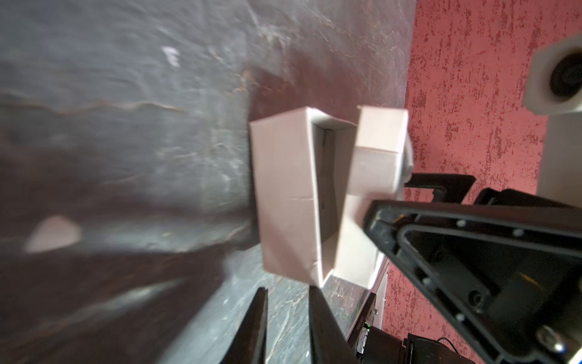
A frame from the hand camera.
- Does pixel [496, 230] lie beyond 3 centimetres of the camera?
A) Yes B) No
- A)
